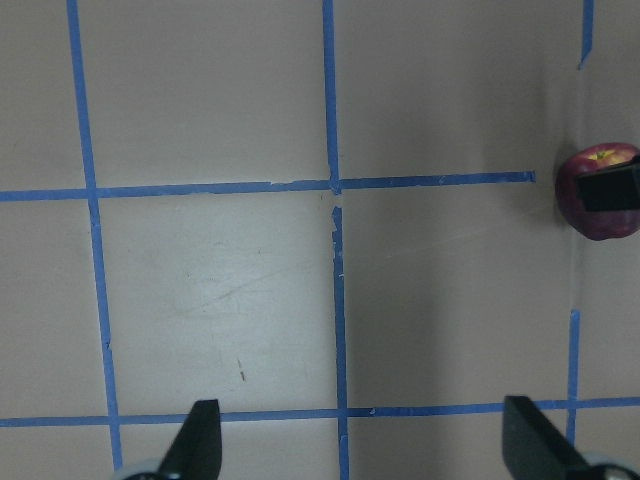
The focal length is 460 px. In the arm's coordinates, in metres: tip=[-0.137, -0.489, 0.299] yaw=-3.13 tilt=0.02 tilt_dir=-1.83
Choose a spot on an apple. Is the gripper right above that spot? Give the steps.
Apple: at (598, 225)
Where the gripper would land: (335, 271)
Offset right in the picture ≈ 0.230 m
Offset up in the picture ≈ 0.044 m
Picture right, in the arm's axes = (cos(yaw), sin(yaw)) = (cos(-3.13), sin(-3.13)) = (-1.000, -0.012)
Picture up, in the arm's axes = (-sin(yaw), cos(yaw)) = (0.012, -1.000)
Move = offset right × picture right + offset up × picture up = 0.230 × (-1.000, -0.012) + 0.044 × (0.012, -1.000) = (-0.229, -0.047) m
Target = tip + move = (-0.137, -0.489) + (-0.229, -0.047) = (-0.366, -0.536) m
Distance to move = √((-0.229)² + (-0.047)²) = 0.234 m
Lined up (within 0.02 m)? 0.234 ≥ 0.02, so no
